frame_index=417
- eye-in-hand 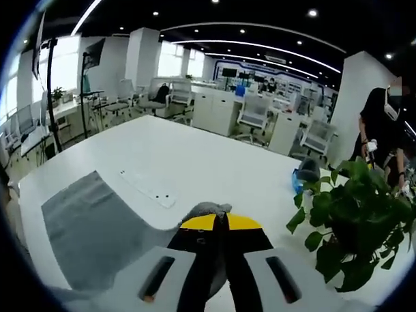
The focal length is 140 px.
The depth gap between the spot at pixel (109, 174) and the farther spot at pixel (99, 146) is 14.9 cm.
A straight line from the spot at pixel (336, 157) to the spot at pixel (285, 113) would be 138.7 cm long.
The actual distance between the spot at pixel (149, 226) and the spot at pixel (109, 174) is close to 29.8 cm.
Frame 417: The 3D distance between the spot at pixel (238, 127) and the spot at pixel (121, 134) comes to 284.7 cm.
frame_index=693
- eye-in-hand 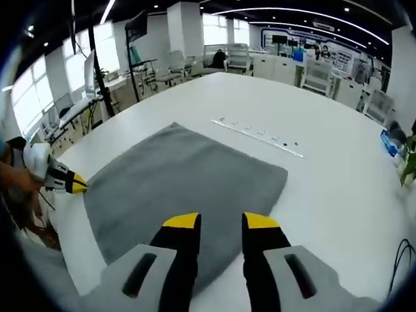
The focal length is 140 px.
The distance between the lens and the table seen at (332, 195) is 19.9 cm.
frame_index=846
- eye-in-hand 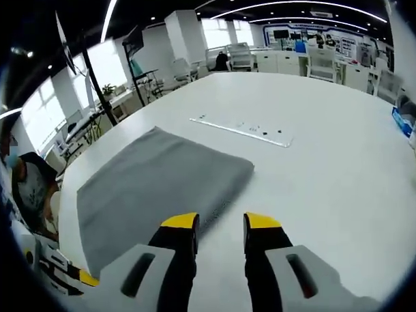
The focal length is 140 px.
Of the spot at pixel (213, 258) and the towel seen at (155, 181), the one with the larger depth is the towel seen at (155, 181).
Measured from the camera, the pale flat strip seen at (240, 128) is 32.9 cm away.
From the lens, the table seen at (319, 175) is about 18.0 cm away.
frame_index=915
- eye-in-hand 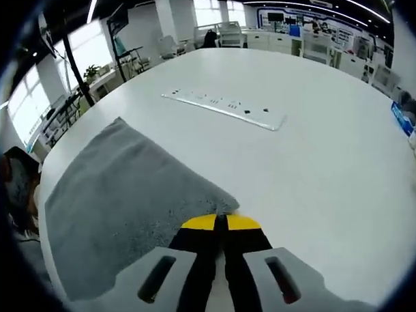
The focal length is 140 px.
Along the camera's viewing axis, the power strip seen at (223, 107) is 25.0 cm out.
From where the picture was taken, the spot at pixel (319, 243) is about 8.9 cm away.
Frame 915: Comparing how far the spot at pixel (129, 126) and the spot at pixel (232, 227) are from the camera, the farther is the spot at pixel (129, 126).
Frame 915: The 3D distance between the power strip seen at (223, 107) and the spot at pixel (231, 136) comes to 7.8 cm.
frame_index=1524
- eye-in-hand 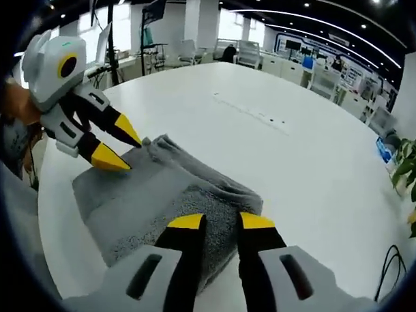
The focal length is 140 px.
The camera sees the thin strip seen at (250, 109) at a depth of 36.6 cm.
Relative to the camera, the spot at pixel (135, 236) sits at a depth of 11.3 cm.
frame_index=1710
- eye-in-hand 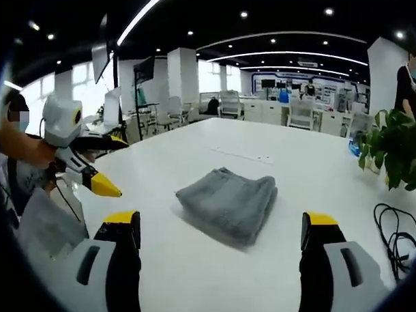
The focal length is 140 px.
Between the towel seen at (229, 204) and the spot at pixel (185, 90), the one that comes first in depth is the towel seen at (229, 204).
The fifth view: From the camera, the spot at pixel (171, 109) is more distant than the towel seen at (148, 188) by 20.2 cm.
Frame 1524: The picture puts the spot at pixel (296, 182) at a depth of 20.3 cm.
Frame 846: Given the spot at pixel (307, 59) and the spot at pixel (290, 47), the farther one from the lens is the spot at pixel (290, 47).
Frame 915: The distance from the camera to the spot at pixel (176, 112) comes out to 27.1 cm.
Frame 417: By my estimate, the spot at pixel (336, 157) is 194.1 cm from the camera.
